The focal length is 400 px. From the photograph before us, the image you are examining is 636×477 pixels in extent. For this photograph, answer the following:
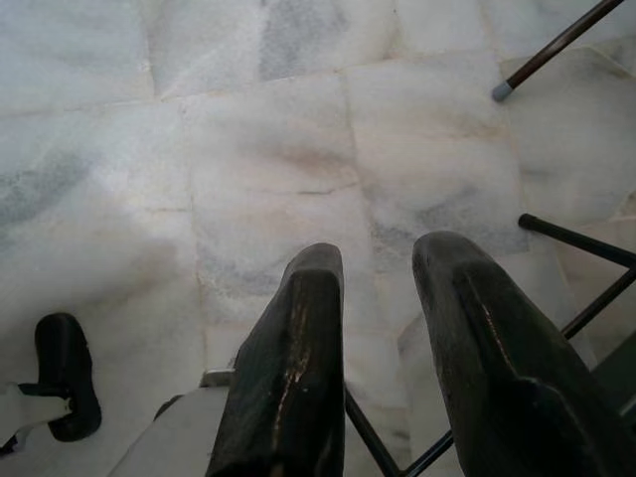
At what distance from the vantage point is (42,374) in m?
0.601

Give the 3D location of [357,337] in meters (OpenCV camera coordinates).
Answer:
(0.067, 0.174, 0.671)

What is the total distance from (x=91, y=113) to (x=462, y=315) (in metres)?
0.753

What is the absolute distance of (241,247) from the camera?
665mm

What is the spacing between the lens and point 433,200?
0.698m

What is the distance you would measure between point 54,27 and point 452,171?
0.724 m

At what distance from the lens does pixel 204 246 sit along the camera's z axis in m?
0.661

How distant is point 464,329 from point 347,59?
2.355 ft

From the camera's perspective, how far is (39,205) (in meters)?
0.651

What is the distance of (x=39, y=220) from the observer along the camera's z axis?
64.9 cm

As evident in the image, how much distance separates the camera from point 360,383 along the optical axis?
66.6 cm

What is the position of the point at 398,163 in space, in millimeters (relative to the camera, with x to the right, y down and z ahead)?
(141, -120, 697)

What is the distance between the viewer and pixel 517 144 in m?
0.720

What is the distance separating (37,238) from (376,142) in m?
0.579

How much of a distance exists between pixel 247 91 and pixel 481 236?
474 mm

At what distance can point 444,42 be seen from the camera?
72.5cm

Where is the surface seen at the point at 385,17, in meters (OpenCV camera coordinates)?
(0.122, -0.386, 0.721)

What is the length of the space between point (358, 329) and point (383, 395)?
0.379ft
